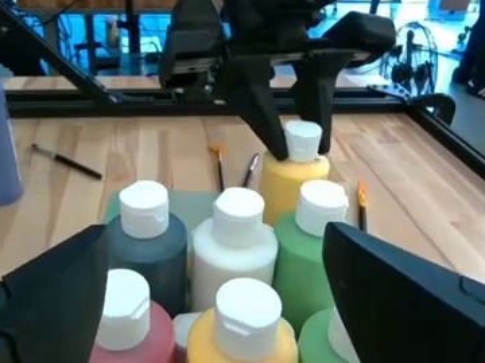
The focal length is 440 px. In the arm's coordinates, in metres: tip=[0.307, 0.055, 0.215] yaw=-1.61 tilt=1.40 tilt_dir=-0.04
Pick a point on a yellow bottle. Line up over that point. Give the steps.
Yellow bottle: at (243, 348)
Going straight down, the gripper lands: below the image
Offset right in the image ≈ 0.011 m
Offset up in the image ≈ 0.030 m
Image right, in the arm's axes = (cos(yaw), sin(yaw)) = (cos(-1.61), sin(-1.61)) = (-0.039, -0.999)
Image up, in the arm's axes = (-sin(yaw), cos(yaw)) = (0.999, -0.039)
Move = offset right · image right + offset up · image up = 0.011 · (-0.039, -0.999) + 0.030 · (0.999, -0.039) = (0.030, -0.012) m
New position = tip + move = (0.307, 0.055) + (0.030, -0.012) = (0.337, 0.043) m
Length of the move = √(0.030² + (-0.012)²) = 0.032 m
Lined up before the move (within 0.02 m)? 0.032 ≥ 0.02, so no
